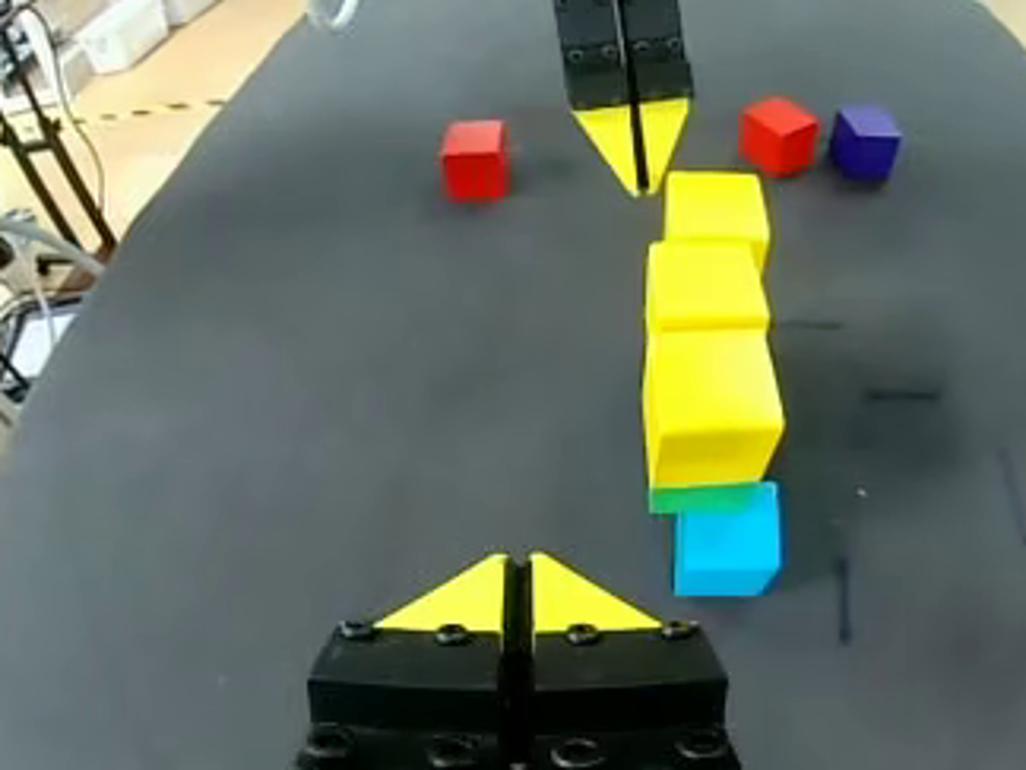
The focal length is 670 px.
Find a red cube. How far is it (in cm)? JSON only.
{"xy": [476, 144], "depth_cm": 33.1}
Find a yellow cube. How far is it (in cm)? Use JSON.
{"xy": [707, 381], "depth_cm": 15.7}
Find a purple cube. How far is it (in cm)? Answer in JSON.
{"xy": [862, 128], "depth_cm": 32.6}
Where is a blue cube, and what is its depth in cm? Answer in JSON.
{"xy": [729, 549], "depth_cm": 18.7}
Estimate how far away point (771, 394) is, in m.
0.153
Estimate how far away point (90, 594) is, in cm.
20.8
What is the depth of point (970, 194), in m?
0.332
